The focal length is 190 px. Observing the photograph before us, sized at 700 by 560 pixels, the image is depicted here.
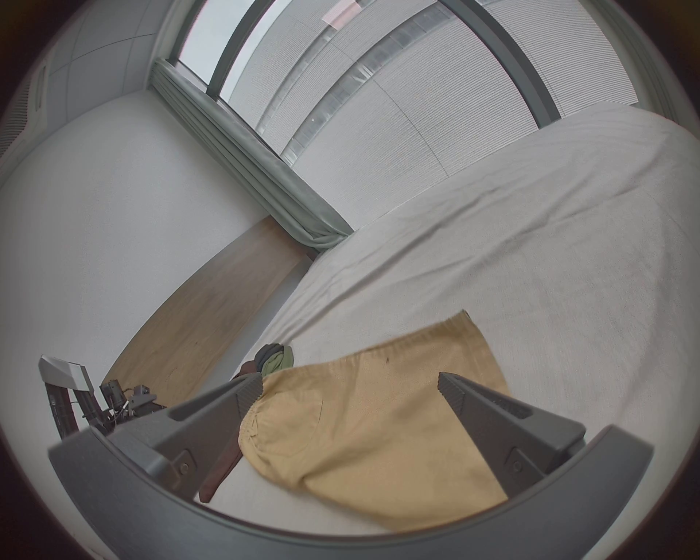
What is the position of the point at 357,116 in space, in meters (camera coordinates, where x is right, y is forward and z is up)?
(0.045, 0.821, 0.884)

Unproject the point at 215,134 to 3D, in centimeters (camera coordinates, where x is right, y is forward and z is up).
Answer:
(-90.4, 90.8, 98.6)

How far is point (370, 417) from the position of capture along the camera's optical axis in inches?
8.00

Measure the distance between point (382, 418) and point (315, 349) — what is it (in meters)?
0.291

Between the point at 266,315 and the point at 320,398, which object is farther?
the point at 266,315

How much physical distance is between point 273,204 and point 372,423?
4.136 ft

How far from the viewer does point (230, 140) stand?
0.942m

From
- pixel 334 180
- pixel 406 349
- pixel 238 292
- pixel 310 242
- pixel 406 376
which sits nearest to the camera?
pixel 406 376

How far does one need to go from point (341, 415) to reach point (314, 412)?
6.6cm

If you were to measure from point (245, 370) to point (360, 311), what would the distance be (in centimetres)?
41.6

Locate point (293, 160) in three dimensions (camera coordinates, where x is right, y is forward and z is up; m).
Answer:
(-0.368, 1.088, 0.788)

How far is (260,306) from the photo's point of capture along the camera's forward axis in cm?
100.7

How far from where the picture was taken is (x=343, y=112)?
82.4 centimetres

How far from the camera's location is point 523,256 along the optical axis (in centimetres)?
21.9

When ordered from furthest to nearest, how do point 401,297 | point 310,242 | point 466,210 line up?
point 310,242, point 466,210, point 401,297

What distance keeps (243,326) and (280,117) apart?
1276 millimetres

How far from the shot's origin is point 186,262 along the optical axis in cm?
82.2

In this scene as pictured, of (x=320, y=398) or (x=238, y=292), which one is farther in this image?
(x=238, y=292)

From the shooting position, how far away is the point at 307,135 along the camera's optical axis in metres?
0.960

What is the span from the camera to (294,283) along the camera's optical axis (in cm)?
120.9

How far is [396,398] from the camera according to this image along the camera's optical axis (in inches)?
8.34

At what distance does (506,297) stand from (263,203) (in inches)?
53.56

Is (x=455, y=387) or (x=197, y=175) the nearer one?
(x=455, y=387)
